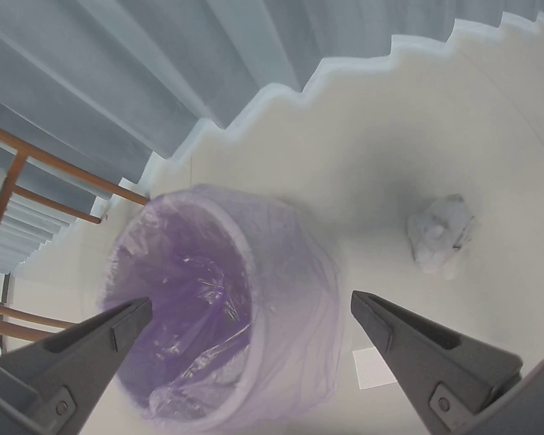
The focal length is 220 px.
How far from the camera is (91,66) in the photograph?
0.299 metres

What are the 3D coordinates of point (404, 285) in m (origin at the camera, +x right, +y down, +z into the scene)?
(0.205, 0.109, 0.303)

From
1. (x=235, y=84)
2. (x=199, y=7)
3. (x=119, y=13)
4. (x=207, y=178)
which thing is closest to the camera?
(x=119, y=13)

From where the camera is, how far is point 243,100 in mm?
503

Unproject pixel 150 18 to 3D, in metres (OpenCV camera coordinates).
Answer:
(-0.210, -0.348, 0.246)

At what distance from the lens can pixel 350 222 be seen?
36.6cm

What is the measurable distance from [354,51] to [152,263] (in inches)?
23.58

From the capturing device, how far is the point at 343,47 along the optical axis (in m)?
0.411

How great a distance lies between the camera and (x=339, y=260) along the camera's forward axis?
14.06 inches

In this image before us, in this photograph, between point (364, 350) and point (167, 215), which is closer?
point (167, 215)

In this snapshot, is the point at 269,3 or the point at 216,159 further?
the point at 216,159

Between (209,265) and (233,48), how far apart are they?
1.526 ft

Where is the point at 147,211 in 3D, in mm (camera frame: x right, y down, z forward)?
(-138, -4, 215)

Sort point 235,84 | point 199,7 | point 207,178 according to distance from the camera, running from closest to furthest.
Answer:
point 199,7, point 235,84, point 207,178

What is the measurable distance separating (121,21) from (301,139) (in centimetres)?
43.1

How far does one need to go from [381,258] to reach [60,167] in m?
0.713

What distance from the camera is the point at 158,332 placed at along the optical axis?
23.4 centimetres

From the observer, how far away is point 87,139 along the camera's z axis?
0.449 meters

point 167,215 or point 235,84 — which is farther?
point 235,84

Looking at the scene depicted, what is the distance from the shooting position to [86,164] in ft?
1.582

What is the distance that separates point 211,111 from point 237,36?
185 millimetres

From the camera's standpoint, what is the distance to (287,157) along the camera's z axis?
0.460 m

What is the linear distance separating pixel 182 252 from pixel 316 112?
1.354 feet
